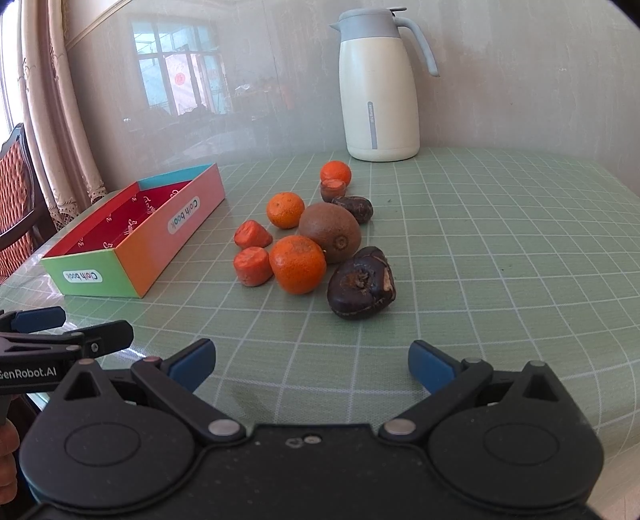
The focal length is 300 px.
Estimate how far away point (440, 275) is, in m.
0.21
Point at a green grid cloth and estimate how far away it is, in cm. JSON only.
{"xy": [514, 253], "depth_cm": 21.6}
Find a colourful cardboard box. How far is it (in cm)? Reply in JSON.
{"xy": [121, 248], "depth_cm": 22.2}
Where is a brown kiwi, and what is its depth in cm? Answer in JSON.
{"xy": [325, 223], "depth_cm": 22.4}
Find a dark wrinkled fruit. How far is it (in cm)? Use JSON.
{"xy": [361, 289], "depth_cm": 18.3}
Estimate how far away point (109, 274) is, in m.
0.23
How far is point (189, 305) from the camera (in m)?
0.23
